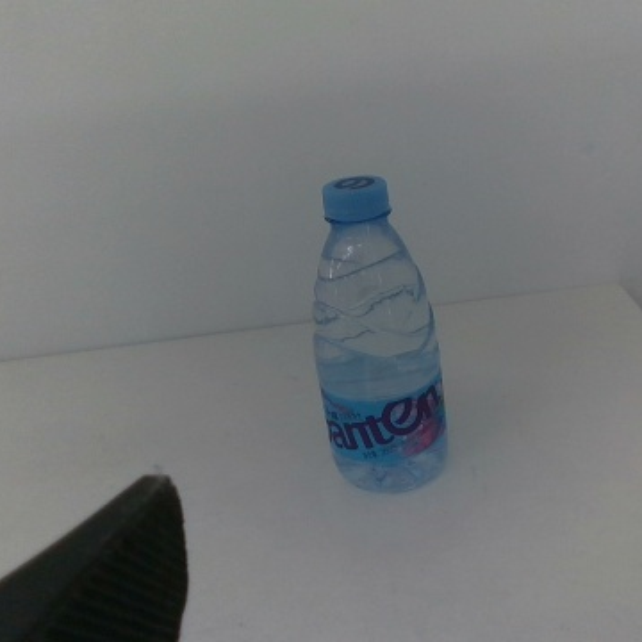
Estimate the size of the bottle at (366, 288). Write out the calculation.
Real span ≈ 16.7 cm
Endpoints: (349, 177), (398, 490)
Apparent span = √((398 - 349)² + (490 - 177)²) = 317 px
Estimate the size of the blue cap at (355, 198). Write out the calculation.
Real span ≈ 3.0 cm
Endpoints: (323, 205), (386, 193)
Apparent span = √((386 - 323)² + (205 - 193)²) = 64 px
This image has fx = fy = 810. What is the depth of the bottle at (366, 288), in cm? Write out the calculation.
Distance from the camera = focal length · real span / apparent span = 810 · 16.7 / 317 = 42.7 cm
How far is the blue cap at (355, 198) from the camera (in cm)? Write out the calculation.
Distance from the camera = focal length · real span / apparent span = 810 · 3.0 / 64 = 38.0 cm
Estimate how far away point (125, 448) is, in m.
0.504
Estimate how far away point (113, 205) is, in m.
0.611
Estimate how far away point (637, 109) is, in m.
0.599
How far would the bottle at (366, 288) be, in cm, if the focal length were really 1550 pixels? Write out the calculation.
Distance from the camera = focal length · real span / apparent span = 1550 · 16.7 / 317 = 81.7 cm
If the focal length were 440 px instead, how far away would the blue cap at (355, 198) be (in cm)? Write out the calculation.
Distance from the camera = focal length · real span / apparent span = 440 · 3.0 / 64 = 20.6 cm
